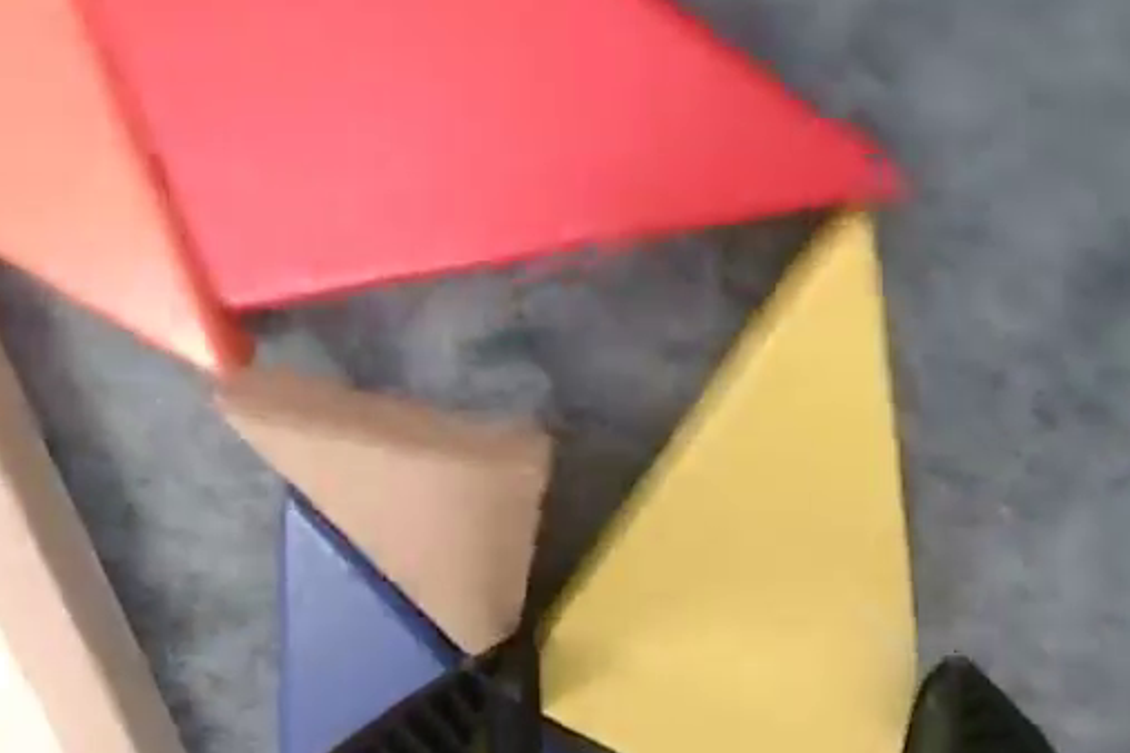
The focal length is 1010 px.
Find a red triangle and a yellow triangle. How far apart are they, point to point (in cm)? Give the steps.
Red triangle: at (353, 130), depth: about 9.7 cm
Yellow triangle: at (727, 644), depth: about 11.9 cm
Offset across the image: about 6.5 cm
Depth offset = 11.9 - 9.7 = 2.2 cm
Distance = sqrt(offset across the image^2 + depth offset^2) = sqrt(6.5^2 + 2.2^2) = 6.9 cm
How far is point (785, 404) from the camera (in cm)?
10.3
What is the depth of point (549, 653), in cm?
12.1
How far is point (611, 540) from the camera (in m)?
0.12
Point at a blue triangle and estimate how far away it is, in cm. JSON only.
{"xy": [362, 649], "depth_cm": 12.2}
